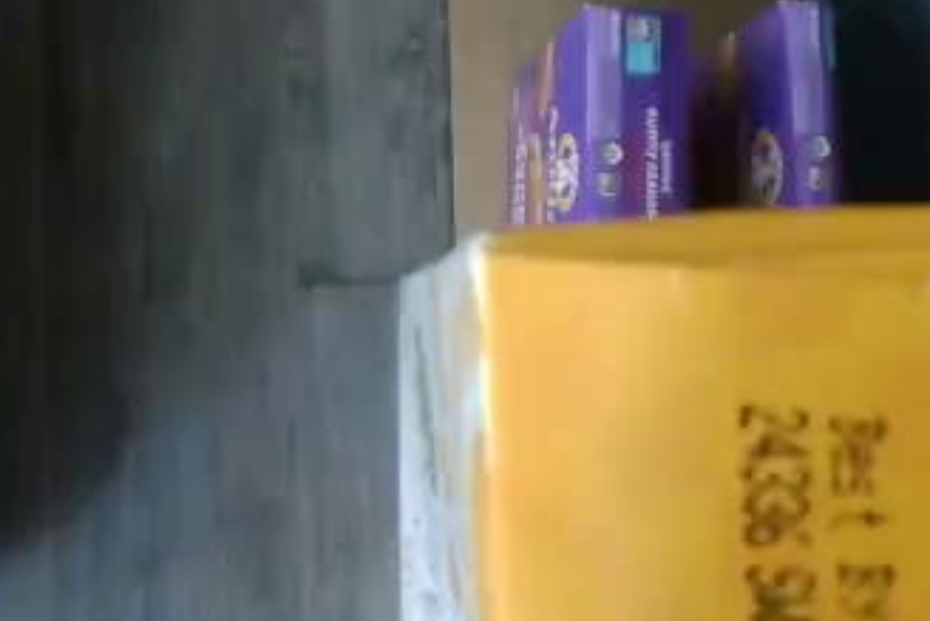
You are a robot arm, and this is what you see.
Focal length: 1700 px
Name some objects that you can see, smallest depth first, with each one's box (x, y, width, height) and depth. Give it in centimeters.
purple box: [539, 6, 150, 218], 72.8 cm
purple box: [723, 0, 116, 207], 75.2 cm
purple box: [508, 57, 36, 170], 84.8 cm

